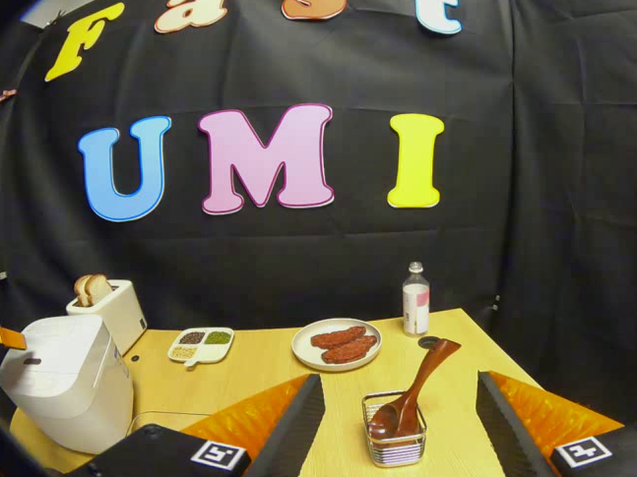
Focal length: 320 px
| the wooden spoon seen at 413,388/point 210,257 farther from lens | Point 210,257 |
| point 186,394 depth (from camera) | 20.7 inches |
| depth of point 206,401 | 19.9 inches |
